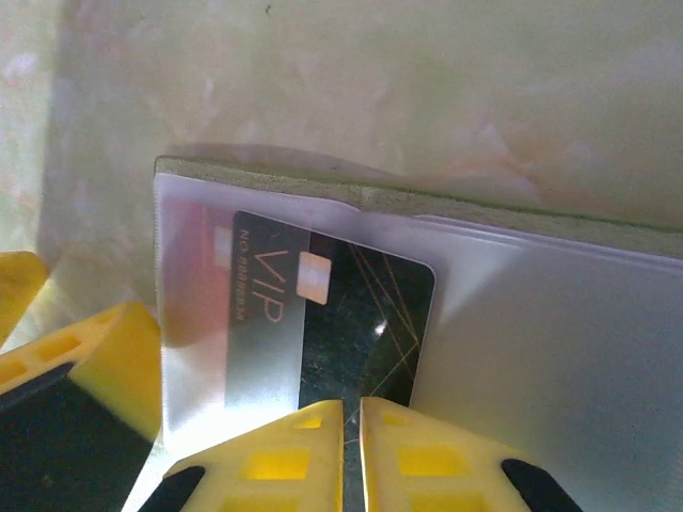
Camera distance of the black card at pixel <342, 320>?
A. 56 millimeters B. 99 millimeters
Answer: B
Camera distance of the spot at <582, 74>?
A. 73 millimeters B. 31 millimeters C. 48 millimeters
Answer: A
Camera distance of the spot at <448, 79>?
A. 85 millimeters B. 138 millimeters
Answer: A
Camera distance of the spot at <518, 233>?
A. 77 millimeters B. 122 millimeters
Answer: A
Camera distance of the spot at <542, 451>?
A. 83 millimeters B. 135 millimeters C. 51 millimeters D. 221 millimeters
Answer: A
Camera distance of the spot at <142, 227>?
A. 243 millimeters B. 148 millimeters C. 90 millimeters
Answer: B
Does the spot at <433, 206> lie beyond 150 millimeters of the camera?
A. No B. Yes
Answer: A
